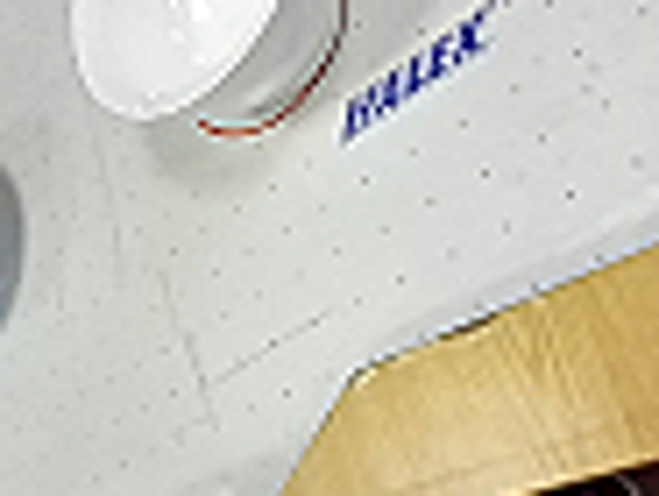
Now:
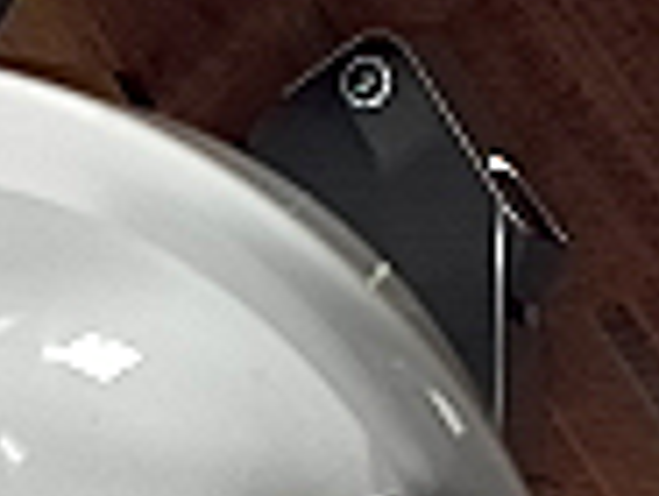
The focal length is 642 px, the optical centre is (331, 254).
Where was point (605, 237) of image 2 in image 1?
out of view
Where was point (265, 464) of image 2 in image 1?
out of view
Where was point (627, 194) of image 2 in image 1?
out of view
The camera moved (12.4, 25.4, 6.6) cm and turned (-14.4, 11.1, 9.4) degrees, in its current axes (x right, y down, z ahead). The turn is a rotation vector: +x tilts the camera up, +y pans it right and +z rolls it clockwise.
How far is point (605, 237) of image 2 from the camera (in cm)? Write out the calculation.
In image 1: out of view, so can't triangulate
Estimated depth ≈ 88.4 cm
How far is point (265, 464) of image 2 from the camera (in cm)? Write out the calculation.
In image 1: out of view, so can't triangulate
Estimated depth ≈ 17.4 cm
